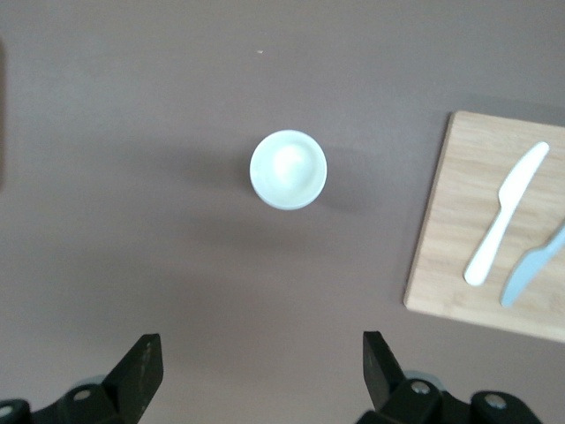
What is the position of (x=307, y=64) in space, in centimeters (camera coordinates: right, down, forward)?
(2.6, -17.0, 38.8)

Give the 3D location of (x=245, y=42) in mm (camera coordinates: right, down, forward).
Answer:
(-45, -197, 392)

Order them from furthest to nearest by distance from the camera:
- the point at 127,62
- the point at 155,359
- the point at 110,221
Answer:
the point at 110,221 → the point at 127,62 → the point at 155,359

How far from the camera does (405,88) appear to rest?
14.98 inches

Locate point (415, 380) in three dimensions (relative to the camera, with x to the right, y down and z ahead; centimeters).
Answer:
(4.2, 5.3, 10.8)

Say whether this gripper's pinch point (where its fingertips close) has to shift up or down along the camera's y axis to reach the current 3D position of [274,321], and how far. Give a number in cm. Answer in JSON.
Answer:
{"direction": "down", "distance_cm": 8.2}

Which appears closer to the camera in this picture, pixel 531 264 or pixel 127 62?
pixel 531 264

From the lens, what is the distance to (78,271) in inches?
18.35

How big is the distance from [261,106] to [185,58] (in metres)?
0.107

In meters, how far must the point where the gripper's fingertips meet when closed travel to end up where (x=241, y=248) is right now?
0.274

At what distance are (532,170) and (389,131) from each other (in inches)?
6.13

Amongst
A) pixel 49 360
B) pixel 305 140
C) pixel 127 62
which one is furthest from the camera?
pixel 49 360

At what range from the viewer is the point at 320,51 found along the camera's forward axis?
0.385m

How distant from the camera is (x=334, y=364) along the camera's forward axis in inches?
17.53

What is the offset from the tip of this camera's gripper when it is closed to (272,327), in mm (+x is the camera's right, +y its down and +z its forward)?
(-5, 89, 283)

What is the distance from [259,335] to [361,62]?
35.8 centimetres

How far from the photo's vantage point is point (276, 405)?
465mm

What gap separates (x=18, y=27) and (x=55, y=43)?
1.93 inches

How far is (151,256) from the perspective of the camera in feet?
1.476

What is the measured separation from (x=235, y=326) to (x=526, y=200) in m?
0.377

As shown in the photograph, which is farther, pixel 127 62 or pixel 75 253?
pixel 75 253

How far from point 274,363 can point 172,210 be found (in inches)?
9.53

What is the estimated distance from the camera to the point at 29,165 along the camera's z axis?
1.471 feet

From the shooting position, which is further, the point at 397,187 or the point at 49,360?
the point at 49,360

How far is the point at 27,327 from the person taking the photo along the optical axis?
19.30 inches

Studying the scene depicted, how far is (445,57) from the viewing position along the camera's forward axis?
37.1 cm

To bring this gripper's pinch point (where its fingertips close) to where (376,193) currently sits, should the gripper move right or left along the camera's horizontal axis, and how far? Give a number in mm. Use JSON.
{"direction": "right", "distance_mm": 119}
